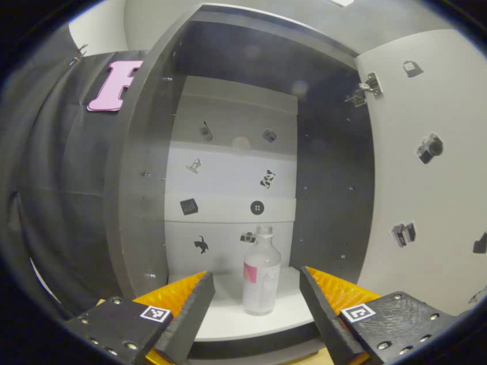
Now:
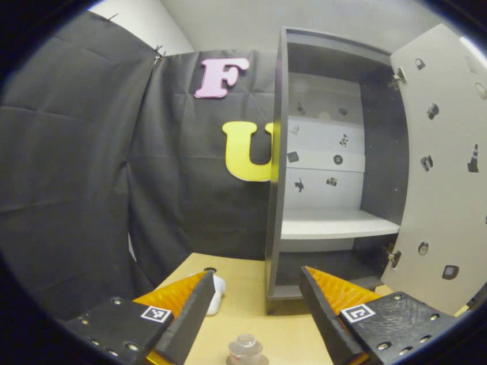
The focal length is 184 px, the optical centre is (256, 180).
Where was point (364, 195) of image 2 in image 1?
[295, 252]
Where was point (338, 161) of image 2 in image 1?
[258, 209]
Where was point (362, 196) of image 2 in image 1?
[291, 252]
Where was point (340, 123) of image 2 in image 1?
[263, 154]
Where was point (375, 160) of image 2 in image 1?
[313, 208]
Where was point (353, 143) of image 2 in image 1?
[280, 183]
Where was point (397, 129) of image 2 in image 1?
[357, 169]
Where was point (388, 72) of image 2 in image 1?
[350, 79]
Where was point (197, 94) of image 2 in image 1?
[90, 106]
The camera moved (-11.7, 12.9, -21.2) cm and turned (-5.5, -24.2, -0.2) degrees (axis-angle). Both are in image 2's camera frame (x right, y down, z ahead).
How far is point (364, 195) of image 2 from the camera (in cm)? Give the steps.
In image 1: (295, 252)
Lens distortion: too large to triangulate
Depth by eye ≈ 64.9 cm
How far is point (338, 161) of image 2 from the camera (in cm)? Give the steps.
In image 1: (258, 209)
Lens distortion: too large to triangulate
Depth by eye ≈ 67.2 cm
